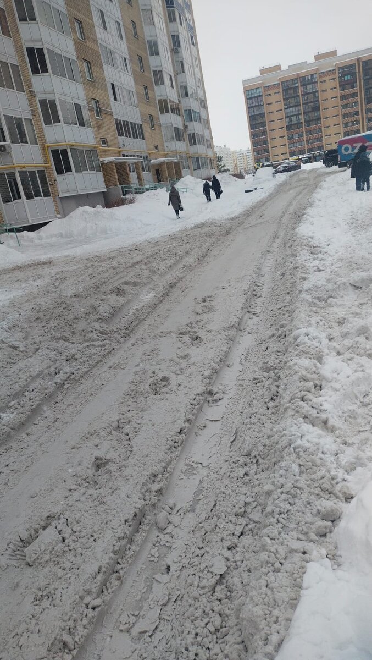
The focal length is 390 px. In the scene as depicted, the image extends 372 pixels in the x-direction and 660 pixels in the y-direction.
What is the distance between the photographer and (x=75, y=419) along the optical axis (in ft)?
14.2

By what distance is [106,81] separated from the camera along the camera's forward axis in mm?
31844

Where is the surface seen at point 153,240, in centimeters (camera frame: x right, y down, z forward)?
(-117, -323, 1412)

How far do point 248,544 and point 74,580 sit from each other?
1135 mm

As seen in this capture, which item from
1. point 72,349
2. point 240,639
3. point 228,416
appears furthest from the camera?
point 72,349

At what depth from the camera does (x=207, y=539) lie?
104 inches

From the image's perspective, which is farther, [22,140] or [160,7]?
[160,7]

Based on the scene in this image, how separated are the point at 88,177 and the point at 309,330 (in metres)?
26.0

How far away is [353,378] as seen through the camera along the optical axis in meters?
3.75

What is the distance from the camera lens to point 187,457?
346 cm

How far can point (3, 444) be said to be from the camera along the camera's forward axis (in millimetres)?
4141

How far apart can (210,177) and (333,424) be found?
181ft

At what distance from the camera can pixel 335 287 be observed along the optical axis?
6055 mm

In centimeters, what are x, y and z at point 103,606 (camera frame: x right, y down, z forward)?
(-50, 165, 233)

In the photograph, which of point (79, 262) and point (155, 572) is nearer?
point (155, 572)

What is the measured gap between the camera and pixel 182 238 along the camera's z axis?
13258 mm

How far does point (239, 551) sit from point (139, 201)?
1044 inches

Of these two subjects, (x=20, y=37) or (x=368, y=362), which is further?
(x=20, y=37)

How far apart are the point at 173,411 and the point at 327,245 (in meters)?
6.10

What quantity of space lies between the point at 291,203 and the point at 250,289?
435 inches

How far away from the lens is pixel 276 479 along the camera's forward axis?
289 cm

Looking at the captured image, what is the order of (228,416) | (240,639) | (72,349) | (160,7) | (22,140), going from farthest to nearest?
(160,7) → (22,140) → (72,349) → (228,416) → (240,639)

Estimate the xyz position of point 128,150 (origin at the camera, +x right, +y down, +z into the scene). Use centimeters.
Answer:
(-497, -1562, 3397)
